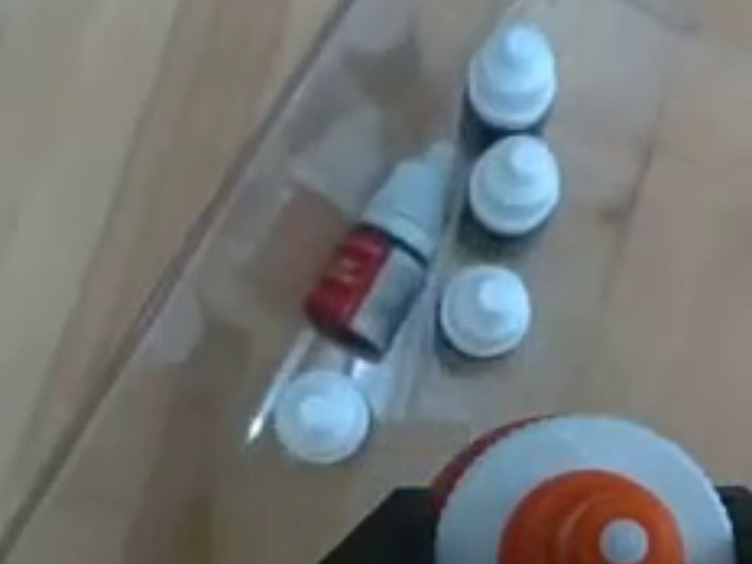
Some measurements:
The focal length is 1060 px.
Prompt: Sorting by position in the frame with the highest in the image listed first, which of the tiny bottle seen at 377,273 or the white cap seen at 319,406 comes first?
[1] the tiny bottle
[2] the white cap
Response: 1

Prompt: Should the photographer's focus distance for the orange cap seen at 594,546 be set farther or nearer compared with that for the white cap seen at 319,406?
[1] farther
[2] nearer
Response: 2

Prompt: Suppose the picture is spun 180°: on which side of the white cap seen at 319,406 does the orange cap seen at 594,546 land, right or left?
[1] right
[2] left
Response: 2

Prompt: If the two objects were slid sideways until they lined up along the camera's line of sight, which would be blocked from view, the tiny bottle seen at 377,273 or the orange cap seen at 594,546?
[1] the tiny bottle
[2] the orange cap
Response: 1

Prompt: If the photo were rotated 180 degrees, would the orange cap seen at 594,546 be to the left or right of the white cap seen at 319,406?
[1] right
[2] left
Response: 2

